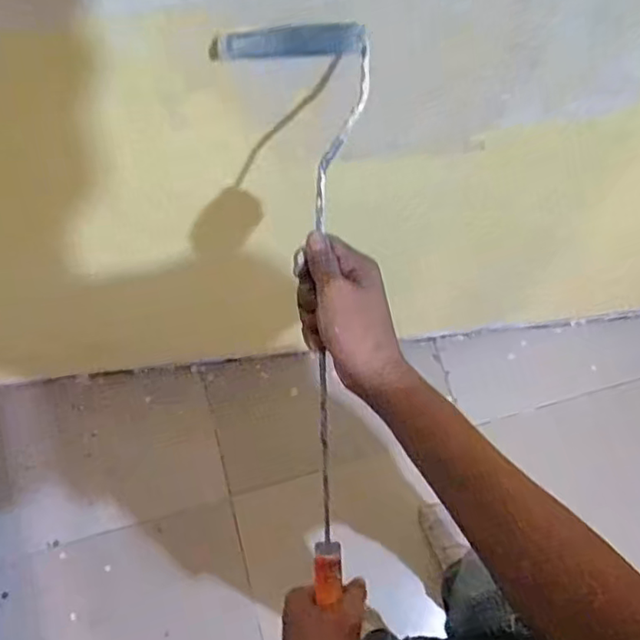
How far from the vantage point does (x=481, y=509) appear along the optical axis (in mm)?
421

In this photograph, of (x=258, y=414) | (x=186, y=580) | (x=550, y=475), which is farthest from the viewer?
(x=550, y=475)

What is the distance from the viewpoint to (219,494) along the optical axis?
1470 mm

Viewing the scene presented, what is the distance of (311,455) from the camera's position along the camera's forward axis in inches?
56.52

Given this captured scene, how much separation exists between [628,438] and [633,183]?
2.189ft

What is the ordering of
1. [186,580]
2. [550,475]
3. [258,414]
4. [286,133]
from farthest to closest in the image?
[550,475], [258,414], [186,580], [286,133]

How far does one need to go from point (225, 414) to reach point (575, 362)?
0.918 meters

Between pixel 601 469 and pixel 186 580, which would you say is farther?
pixel 601 469

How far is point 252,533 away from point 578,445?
0.892 meters

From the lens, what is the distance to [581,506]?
1.640m

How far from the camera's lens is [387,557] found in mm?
1391

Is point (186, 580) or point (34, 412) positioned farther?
point (34, 412)

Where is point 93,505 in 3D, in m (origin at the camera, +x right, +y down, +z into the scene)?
(-0.549, 0.449, 1.447)

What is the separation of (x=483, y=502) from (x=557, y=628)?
8.8 centimetres

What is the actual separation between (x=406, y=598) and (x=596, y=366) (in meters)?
0.753

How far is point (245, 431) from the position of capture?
148.0cm

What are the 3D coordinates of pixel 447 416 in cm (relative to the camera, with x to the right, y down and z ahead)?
(9.2, 7.0, 43.0)

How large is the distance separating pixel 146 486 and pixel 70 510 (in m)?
0.179

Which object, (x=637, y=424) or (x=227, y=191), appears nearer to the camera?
(x=227, y=191)

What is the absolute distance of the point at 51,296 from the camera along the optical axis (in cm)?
142.1

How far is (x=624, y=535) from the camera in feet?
5.213

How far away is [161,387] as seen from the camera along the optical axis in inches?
59.52

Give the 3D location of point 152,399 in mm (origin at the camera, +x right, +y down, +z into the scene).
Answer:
(-425, 201, 1509)
